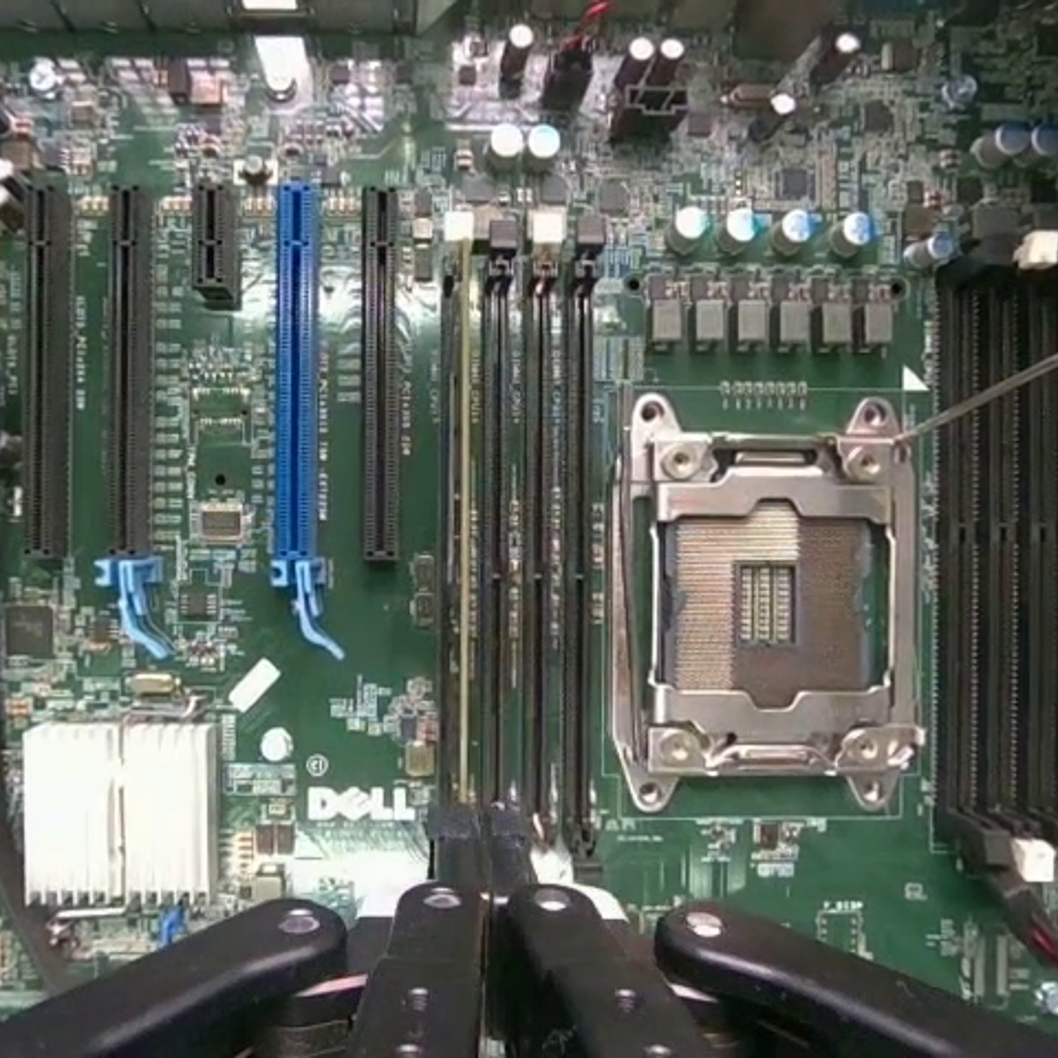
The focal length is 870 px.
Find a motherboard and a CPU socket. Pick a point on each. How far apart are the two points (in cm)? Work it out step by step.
Motherboard: pixel (466, 373), depth: about 21.0 cm
CPU socket: pixel (763, 549), depth: about 21.3 cm
Difference across the image: about 8.5 cm
Depth difference = 21.3 - 21.0 = 0.3 cm
Total distance = sqrt(difference across the image^2 + depth difference^2) = sqrt(8.5^2 + 0.3^2) = 8.5 cm
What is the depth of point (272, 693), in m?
0.215
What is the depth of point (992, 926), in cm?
21.6
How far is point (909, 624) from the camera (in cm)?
21.4
